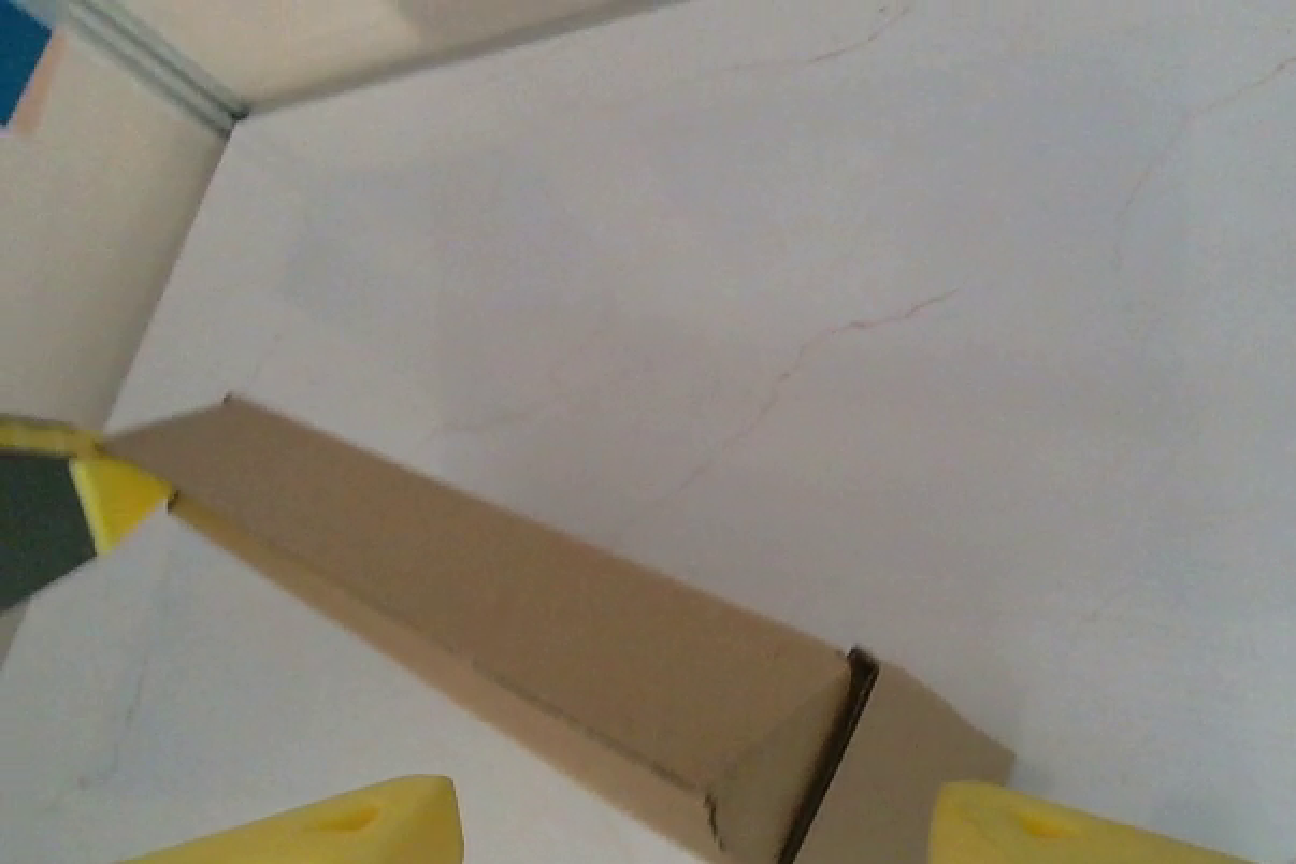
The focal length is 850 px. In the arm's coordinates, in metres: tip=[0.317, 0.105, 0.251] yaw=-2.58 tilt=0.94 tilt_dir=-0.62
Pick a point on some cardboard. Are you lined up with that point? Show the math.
Cardboard: at (789, 757)
Spot straight below the gripper: (1010, 844)
Gap right in the image ≈ -0.016 m
Gap up in the image ≈ 0.014 m
Image right, in the arm's axes = (cos(yaw), sin(yaw)) = (cos(-2.58), sin(-2.58)) = (-0.846, -0.533)
Image up, in the arm's axes = (-sin(yaw), cos(yaw)) = (0.533, -0.846)
Move = gap right × image right + gap up × image up = -0.016 × (-0.846, -0.533) + 0.014 × (0.533, -0.846) = (0.021, -0.003) m
Target = tip + move = (0.317, 0.105) + (0.021, -0.003) = (0.338, 0.102) m
Distance to move = √(0.021² + (-0.003)²) = 0.021 m
Lined up (within 0.02 m)? 0.021 ≥ 0.02, so no
